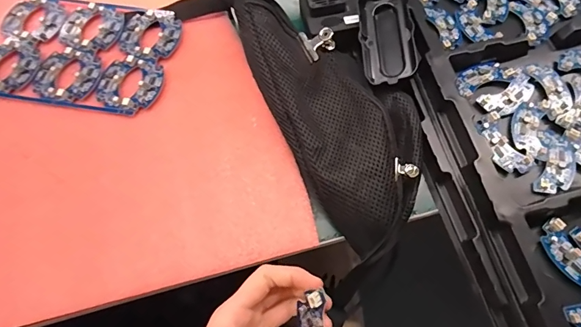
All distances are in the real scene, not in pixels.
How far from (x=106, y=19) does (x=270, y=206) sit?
296 millimetres

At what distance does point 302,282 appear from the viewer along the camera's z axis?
11.24 inches

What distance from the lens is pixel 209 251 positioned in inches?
13.89

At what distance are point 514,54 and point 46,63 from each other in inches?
19.87

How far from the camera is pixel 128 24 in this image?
450 millimetres

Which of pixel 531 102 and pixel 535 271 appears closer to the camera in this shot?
pixel 535 271

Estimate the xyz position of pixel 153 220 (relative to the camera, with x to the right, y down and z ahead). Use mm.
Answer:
(-126, 52, 368)

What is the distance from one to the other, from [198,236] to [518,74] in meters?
0.351

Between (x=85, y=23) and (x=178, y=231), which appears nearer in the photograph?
(x=178, y=231)

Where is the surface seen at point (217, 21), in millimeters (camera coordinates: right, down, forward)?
(-86, -169, 456)

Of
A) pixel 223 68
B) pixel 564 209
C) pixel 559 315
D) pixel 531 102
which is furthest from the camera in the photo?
pixel 223 68

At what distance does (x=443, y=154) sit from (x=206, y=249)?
0.780 feet

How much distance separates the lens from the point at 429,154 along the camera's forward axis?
365 mm

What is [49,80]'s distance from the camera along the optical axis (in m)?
0.426

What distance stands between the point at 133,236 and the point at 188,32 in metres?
0.235

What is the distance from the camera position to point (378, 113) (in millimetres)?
349

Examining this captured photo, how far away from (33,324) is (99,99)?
0.704 feet

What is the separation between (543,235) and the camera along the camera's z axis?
0.318 m

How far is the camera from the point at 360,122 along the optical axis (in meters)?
0.352

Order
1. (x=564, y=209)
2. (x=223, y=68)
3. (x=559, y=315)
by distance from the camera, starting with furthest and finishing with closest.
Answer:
(x=223, y=68)
(x=564, y=209)
(x=559, y=315)

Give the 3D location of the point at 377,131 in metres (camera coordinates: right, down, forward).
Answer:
(0.081, -0.029, 0.346)

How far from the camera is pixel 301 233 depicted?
35.4cm

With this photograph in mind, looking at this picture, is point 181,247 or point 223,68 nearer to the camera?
point 181,247
